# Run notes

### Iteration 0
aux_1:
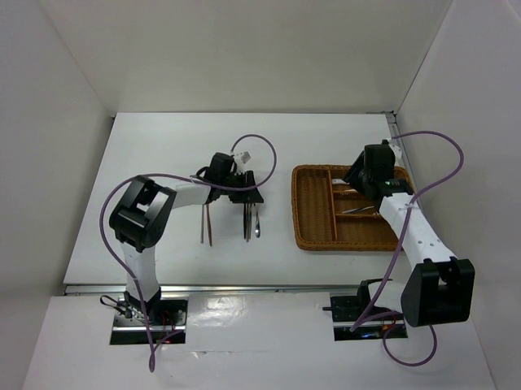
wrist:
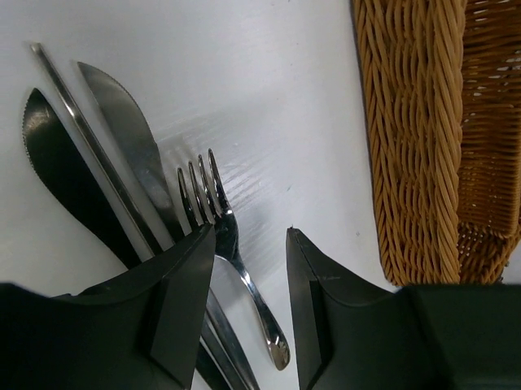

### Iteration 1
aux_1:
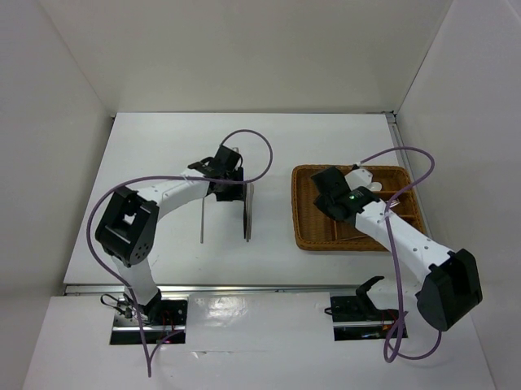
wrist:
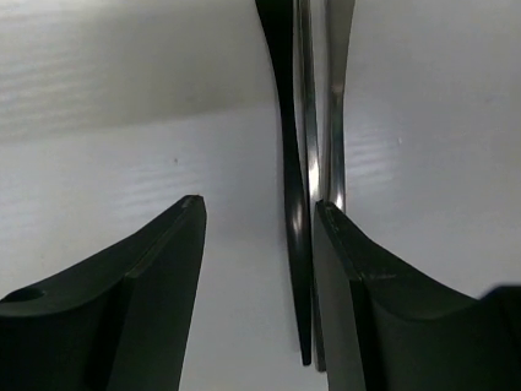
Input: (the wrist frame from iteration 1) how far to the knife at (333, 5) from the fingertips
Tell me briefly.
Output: 82 mm.
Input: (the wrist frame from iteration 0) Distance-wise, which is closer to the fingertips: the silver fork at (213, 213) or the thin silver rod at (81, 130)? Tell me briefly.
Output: the silver fork
